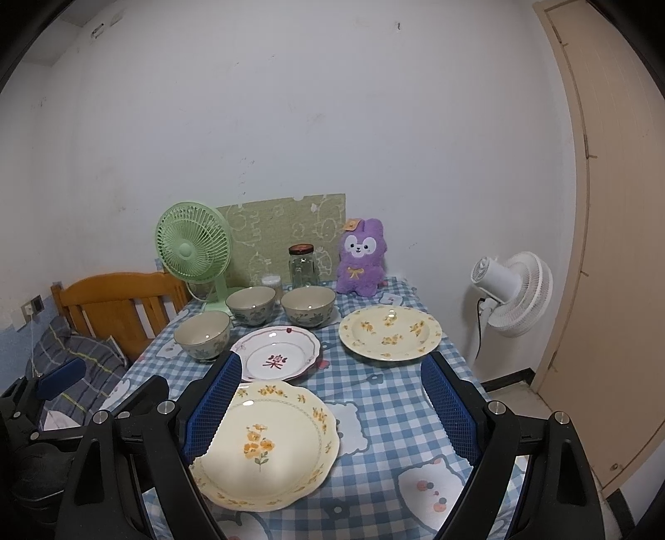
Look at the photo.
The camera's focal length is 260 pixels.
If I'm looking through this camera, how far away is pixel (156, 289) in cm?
77.8 cm
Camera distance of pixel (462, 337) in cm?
95.9 cm
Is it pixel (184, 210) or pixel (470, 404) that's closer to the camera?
pixel (470, 404)
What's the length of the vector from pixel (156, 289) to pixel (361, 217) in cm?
76.6 cm
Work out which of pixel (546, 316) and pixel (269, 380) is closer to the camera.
pixel (269, 380)
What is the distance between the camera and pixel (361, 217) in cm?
76.4 cm
